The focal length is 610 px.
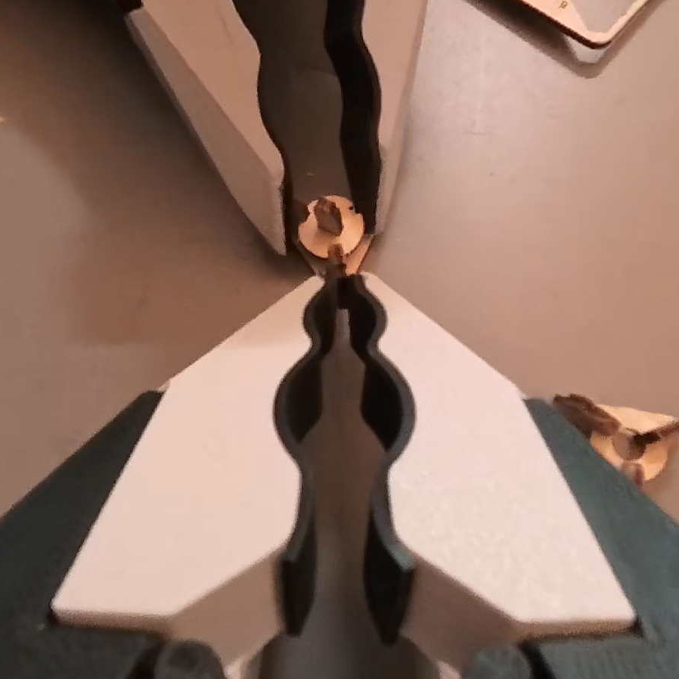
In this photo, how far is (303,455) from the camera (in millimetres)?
157

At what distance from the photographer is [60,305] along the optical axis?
0.572 feet

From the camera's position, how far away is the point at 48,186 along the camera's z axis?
0.604ft

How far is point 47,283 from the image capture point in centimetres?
17.6

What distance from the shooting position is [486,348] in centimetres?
16.1

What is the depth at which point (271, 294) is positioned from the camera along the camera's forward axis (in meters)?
0.170

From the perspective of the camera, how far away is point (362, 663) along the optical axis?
0.145 m

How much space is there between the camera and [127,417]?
0.091m

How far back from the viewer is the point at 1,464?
0.539 feet
